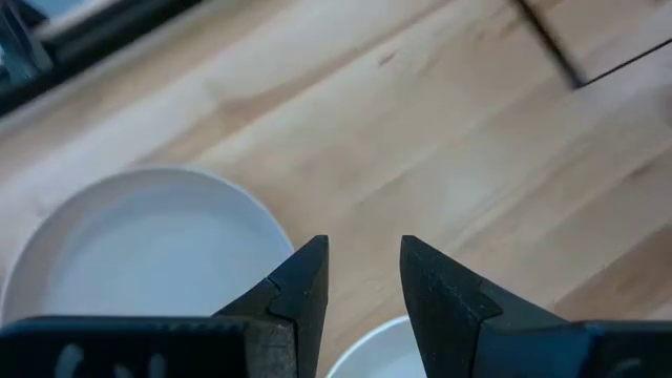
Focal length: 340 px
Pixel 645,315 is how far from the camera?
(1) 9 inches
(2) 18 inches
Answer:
(1) 9 inches
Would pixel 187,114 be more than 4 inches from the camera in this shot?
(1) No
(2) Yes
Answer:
(2) Yes
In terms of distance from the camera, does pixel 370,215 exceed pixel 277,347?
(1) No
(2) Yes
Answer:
(2) Yes
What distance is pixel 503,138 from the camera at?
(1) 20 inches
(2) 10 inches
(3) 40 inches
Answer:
(2) 10 inches
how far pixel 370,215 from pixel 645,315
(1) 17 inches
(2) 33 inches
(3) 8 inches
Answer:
(3) 8 inches
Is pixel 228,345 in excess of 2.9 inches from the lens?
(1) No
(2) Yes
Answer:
(1) No
